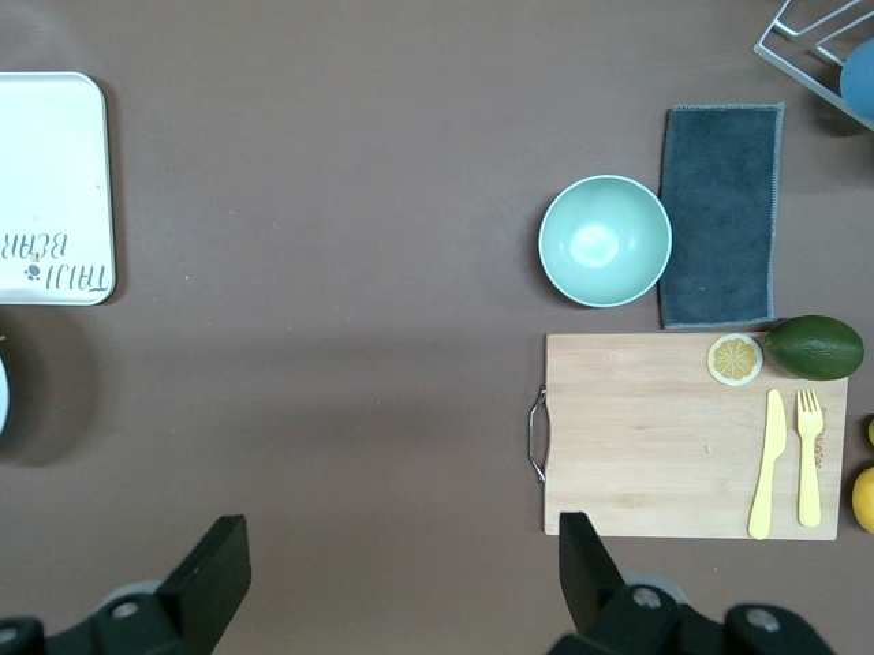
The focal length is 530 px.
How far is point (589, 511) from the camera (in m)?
0.608
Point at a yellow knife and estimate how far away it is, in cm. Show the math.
Location: (774, 429)
Edge pixels: (759, 539), (780, 395)
Size in pixels = √((780 - 759)² + (539 - 395)²) = 146 px
Physical size ≈ 16.6 cm
Depth = focal length × physical size / size in pixels = 530 × 16.6 / 146 = 60.3 cm
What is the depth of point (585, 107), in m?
0.572
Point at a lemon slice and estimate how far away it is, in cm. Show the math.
Location: (735, 354)
Edge pixels: (708, 359), (762, 359)
Size in pixels = 762 - 708 = 54 px
Physical size ≈ 5.9 cm
Depth = focal length × physical size / size in pixels = 530 × 5.9 / 54 = 57.9 cm
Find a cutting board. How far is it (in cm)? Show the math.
Location: (653, 453)
Edge pixels: (549, 432), (843, 438)
Size in pixels = √((843 - 549)² + (438 - 432)²) = 294 px
Physical size ≈ 32.6 cm
Depth = focal length × physical size / size in pixels = 530 × 32.6 / 294 = 58.8 cm
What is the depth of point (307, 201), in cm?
60.3
